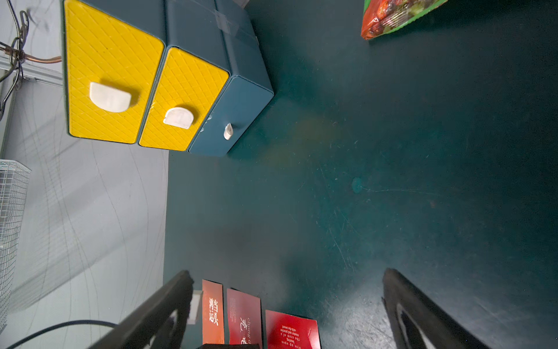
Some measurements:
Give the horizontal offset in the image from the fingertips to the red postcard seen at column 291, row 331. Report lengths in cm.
1.1 centimeters to the right, roughly.

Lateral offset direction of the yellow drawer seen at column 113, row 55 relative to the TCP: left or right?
Left for the yellow drawer seen at column 113, row 55.

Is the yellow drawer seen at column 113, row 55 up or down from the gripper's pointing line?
The gripper should go up.

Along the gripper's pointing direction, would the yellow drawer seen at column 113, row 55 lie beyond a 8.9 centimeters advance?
Yes.

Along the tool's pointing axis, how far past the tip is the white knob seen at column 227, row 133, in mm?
Approximately 249 millimeters.

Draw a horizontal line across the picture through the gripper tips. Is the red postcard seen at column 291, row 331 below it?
Yes.

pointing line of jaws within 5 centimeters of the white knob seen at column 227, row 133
No.

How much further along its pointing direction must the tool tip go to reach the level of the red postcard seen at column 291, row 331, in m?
The red postcard seen at column 291, row 331 is 0.077 meters ahead.

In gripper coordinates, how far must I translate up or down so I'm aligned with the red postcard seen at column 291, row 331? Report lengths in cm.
Shift 19.5 centimeters down.

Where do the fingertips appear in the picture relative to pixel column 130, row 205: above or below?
The fingertips appear below pixel column 130, row 205 in the picture.

